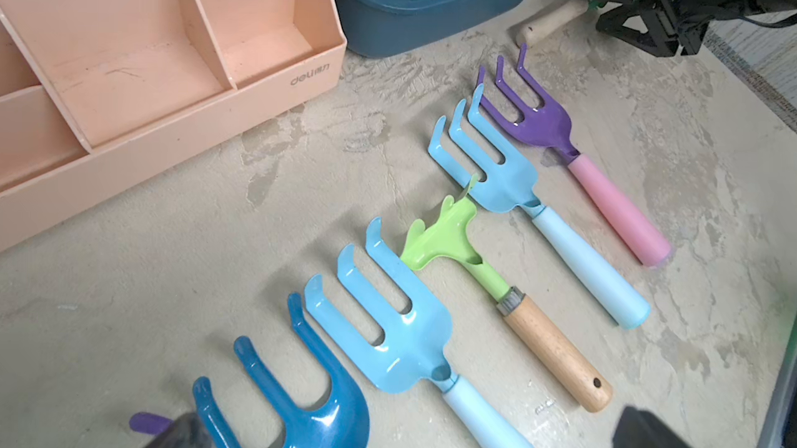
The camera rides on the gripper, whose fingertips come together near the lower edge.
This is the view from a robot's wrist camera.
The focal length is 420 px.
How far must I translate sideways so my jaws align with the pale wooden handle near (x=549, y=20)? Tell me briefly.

Maybe 13.0 cm right.

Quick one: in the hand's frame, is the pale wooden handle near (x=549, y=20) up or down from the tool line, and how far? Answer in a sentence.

Nudge it 4.5 cm up.

